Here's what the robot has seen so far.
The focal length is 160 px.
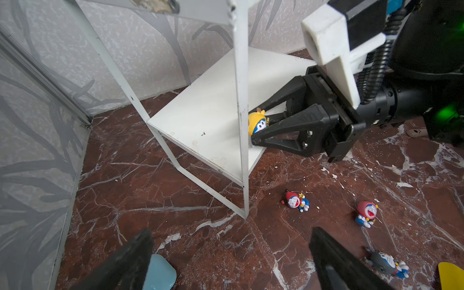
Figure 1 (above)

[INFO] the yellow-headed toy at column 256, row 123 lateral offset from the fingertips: right: 3.3 cm
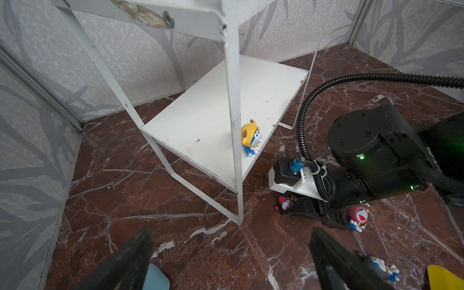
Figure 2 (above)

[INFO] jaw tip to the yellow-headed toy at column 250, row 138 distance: 12.9 cm
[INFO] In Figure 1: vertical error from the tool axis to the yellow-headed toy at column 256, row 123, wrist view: up: 2.1 cm
